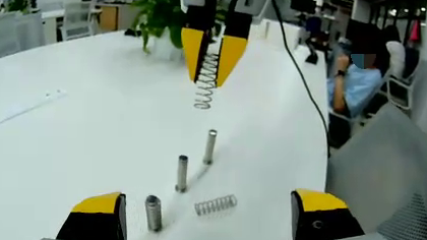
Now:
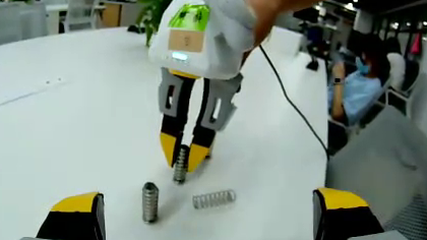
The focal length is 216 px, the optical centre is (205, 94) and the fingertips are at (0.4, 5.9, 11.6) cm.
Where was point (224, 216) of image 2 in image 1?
[225, 221]
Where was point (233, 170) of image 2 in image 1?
[234, 173]
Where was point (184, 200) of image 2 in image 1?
[186, 208]
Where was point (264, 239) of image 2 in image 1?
out of view
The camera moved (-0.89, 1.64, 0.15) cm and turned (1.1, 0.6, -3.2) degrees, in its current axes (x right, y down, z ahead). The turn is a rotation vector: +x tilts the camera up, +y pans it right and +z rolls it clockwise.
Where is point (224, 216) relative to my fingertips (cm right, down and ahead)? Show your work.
Match in image 1: (225, 221)
Lens distortion: too large to triangulate
Depth ≈ 23.0 cm
Right of the camera ≈ 2.2 cm
Down from the camera ≈ 14.7 cm
Offset = (right, down, depth) − fingertips = (2.2, 14.7, 23.0) − (0.4, 5.9, 11.6) = (1.8, 8.8, 11.4) cm
Would closing now pinch that exact spot? no
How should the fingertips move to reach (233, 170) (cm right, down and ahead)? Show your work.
Match in image 1: (234, 173)
Lens distortion: too large to triangulate
Depth ≈ 31.0 cm
Right of the camera ≈ 4.1 cm
Down from the camera ≈ 11.5 cm
Offset = (right, down, depth) − fingertips = (4.1, 11.5, 31.0) − (0.4, 5.9, 11.6) = (3.7, 5.6, 19.4) cm
Would closing now pinch that exact spot? no
